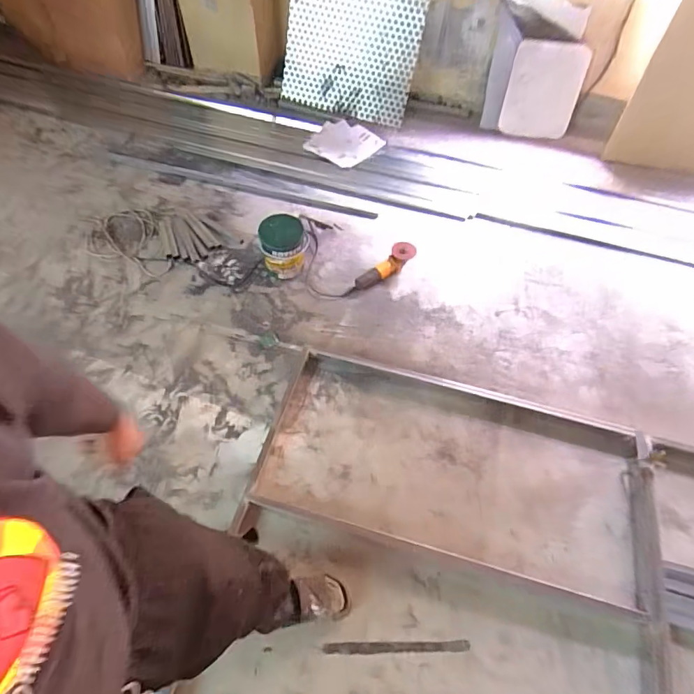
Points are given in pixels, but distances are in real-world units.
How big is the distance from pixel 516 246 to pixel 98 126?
198.5 centimetres

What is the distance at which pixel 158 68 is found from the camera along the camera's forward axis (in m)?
2.257

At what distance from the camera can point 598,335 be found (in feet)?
5.176

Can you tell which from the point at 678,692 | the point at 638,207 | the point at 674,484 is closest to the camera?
the point at 678,692

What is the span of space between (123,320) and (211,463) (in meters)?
0.647

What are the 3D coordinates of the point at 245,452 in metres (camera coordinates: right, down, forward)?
(-0.319, 0.330, 1.355)

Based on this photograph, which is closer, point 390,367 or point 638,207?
point 390,367

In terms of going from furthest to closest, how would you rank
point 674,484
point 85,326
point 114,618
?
1. point 85,326
2. point 674,484
3. point 114,618

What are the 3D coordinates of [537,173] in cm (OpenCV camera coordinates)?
(85.8, -77.9, 194.0)

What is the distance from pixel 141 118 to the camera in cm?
208.1

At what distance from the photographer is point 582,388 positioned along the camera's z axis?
1456 millimetres

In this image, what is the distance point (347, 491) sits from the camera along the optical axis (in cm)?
132.3

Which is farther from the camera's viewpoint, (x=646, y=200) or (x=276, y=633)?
(x=646, y=200)

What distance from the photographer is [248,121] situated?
6.822ft

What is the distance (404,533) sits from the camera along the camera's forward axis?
4.144ft

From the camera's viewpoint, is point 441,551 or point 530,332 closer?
point 441,551

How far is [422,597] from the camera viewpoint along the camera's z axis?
1.175 metres

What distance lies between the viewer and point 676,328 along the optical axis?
1.556 meters

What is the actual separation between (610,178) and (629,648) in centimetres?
177.1

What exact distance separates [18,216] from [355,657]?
79.94 inches

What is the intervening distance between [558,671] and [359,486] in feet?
2.211

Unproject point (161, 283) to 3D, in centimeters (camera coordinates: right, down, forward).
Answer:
(-70.4, -24.0, 164.0)

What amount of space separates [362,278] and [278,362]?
0.455m
